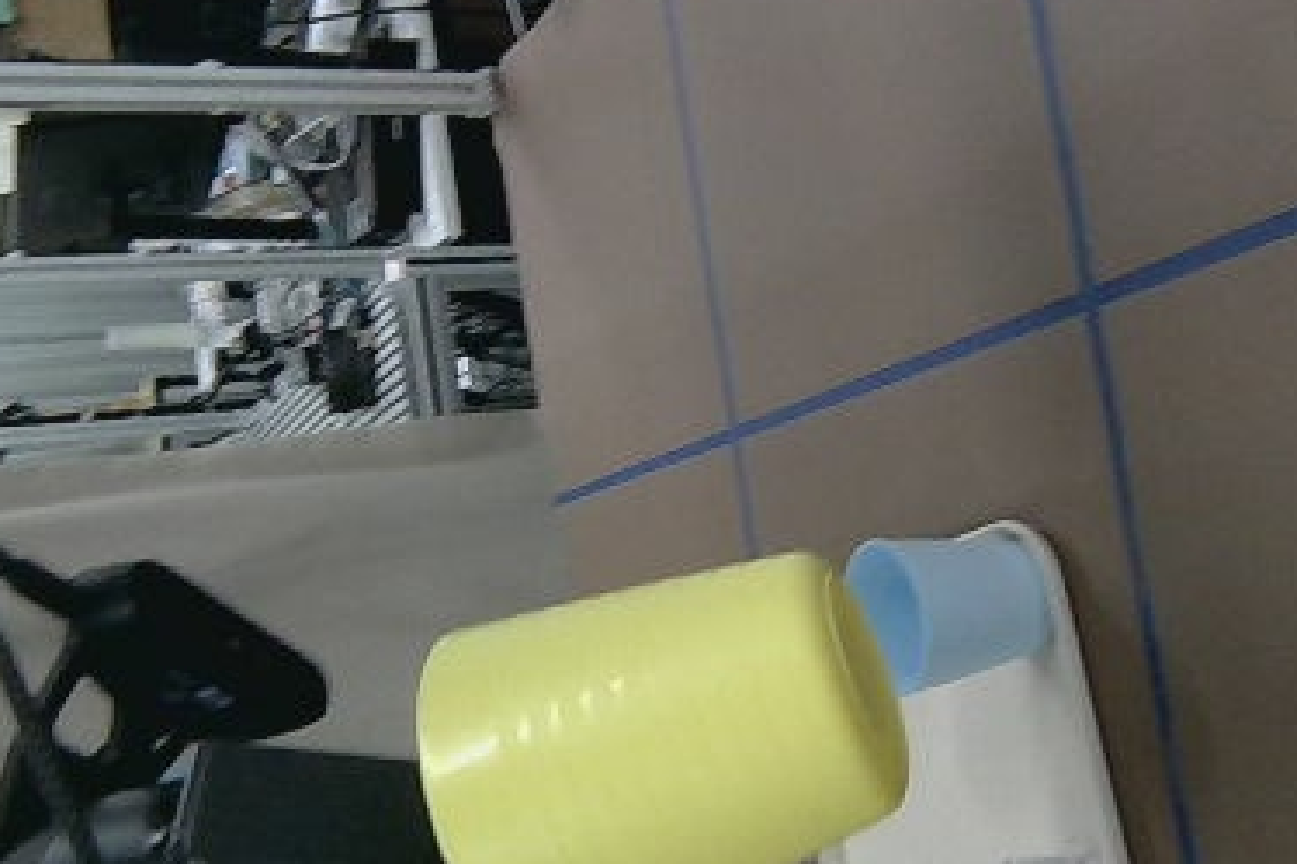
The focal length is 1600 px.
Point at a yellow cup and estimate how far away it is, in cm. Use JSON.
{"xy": [639, 751], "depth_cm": 36.5}
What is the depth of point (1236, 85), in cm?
64.7
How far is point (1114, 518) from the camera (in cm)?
74.1
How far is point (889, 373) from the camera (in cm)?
91.1
